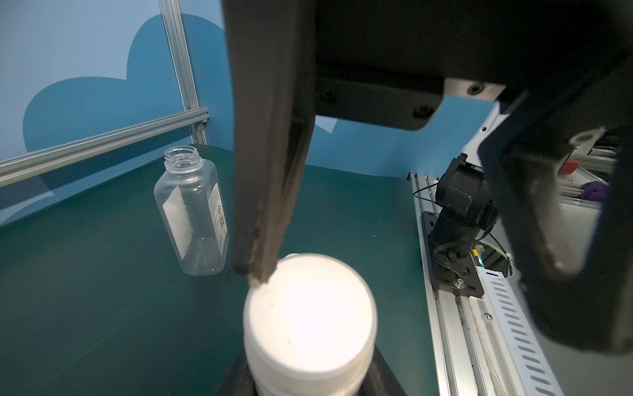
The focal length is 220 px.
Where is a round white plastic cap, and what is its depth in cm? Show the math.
Position in the image: (308, 322)
Endpoints: (243, 324), (377, 324)
Apparent size = 377 - 243 = 134 px
True size ≈ 3.8 cm
Distance from the camera = focal length · true size / apparent size = 220 · 3.8 / 134 = 6.2 cm
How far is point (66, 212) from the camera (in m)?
0.395
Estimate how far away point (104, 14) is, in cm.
45.8
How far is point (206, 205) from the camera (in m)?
0.255
